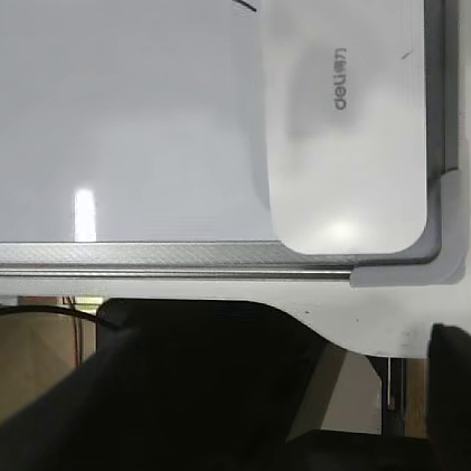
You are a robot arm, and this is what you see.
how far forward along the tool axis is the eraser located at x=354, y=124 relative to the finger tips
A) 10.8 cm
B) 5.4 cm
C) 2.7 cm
A
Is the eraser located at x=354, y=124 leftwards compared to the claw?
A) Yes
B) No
B
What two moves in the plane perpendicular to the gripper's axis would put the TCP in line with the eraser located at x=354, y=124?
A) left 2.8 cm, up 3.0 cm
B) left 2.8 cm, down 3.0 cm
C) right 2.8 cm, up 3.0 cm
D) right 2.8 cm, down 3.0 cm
C
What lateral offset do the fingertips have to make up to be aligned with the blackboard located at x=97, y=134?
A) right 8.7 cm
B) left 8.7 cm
B
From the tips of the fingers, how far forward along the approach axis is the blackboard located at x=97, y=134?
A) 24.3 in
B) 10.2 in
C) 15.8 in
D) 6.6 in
D
